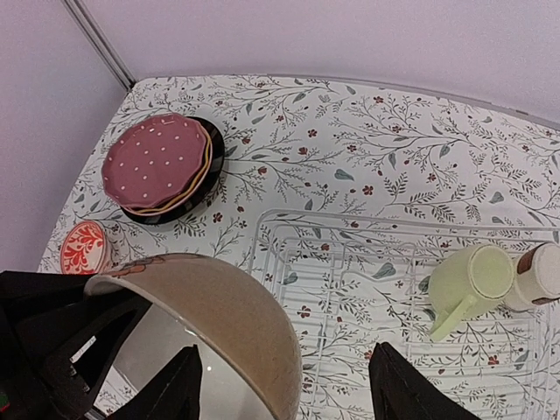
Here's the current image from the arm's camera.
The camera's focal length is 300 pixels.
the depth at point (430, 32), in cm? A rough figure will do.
40
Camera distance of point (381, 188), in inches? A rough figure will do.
17
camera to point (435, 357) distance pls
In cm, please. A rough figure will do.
32
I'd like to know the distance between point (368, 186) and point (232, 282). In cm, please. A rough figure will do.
37
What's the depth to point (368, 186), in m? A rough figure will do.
0.44
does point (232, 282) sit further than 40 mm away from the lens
yes
